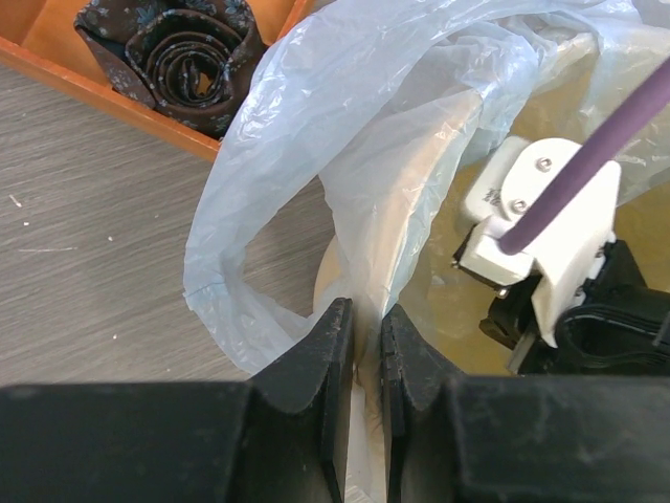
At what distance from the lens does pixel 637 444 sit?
30 mm

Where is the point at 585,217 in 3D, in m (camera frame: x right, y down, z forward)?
(0.088, -0.012, 0.151)

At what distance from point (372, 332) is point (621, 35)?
0.449 feet

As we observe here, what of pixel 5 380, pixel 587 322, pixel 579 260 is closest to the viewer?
pixel 579 260

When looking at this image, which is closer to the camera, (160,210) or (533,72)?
(533,72)

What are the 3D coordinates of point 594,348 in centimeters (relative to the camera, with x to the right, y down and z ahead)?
(11.0, 4.1, 18.3)

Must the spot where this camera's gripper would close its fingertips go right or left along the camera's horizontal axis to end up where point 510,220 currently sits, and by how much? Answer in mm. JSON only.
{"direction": "right", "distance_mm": 51}

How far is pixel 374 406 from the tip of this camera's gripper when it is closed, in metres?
0.031

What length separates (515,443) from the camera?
30 mm

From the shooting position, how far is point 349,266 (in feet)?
0.482

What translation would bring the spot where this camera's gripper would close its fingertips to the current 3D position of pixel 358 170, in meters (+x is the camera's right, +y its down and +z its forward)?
(-0.002, -0.047, 0.006)

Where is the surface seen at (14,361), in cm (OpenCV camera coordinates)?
(-22.7, 7.8, 33.8)

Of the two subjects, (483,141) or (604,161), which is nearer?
(604,161)

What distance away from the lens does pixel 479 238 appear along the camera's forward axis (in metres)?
0.148

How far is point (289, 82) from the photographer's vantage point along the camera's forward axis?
15.9cm

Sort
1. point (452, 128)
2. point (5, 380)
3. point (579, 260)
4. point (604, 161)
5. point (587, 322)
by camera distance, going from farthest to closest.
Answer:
point (5, 380), point (587, 322), point (579, 260), point (452, 128), point (604, 161)

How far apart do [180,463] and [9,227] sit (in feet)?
1.257

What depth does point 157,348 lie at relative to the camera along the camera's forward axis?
0.355 meters

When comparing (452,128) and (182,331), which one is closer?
(452,128)

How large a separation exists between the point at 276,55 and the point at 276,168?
1.52 inches

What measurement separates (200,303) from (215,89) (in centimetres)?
19.9

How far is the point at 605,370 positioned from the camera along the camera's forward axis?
17.6 centimetres

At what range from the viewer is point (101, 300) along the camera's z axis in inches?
13.77

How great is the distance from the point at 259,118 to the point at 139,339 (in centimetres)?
25.2

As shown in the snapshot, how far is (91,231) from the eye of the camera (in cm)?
35.1

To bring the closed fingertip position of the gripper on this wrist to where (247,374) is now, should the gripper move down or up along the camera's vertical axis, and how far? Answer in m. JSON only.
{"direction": "down", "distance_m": 0.078}

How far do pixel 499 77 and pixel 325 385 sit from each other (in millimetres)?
114
